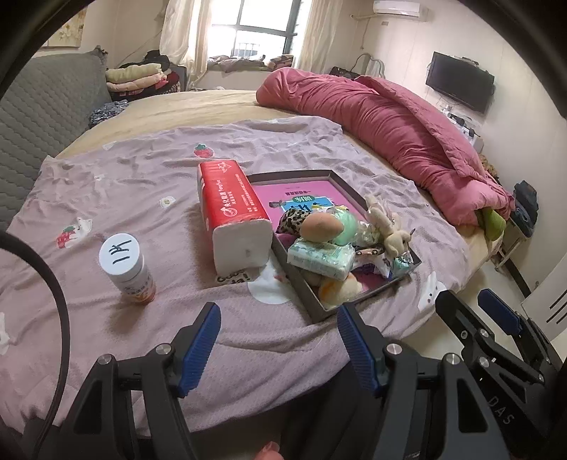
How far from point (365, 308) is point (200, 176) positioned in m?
0.316

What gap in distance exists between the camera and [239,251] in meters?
0.270

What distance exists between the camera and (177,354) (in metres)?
0.073

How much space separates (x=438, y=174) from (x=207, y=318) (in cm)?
71.5

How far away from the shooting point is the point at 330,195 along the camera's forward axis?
46.2cm

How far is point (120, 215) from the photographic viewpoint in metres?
0.329

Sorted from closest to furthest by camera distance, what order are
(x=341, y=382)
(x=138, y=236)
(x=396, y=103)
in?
(x=341, y=382), (x=138, y=236), (x=396, y=103)

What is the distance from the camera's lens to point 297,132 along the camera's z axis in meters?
0.721

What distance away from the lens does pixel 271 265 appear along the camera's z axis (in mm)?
312

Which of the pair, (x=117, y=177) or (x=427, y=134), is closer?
(x=117, y=177)

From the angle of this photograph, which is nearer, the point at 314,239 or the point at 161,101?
the point at 314,239

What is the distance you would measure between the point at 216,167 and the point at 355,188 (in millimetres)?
323

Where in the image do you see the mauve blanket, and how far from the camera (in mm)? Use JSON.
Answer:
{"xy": [142, 184], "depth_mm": 401}

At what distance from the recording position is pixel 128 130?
0.639 meters

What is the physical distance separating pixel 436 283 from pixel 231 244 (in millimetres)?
382

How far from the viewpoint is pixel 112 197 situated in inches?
14.20

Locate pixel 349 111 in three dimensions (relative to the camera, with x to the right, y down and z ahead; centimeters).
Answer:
(31.0, -61.2, 81.1)

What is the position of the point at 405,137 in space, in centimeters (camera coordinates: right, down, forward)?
(44.4, -39.1, 60.9)
